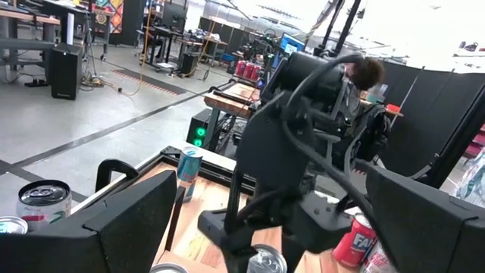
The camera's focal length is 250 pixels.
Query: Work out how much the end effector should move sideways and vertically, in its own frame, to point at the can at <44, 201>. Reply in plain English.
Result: Go 26.8cm left and 12.7cm down.
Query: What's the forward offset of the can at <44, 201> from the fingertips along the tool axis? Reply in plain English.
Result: 16.9cm ahead.
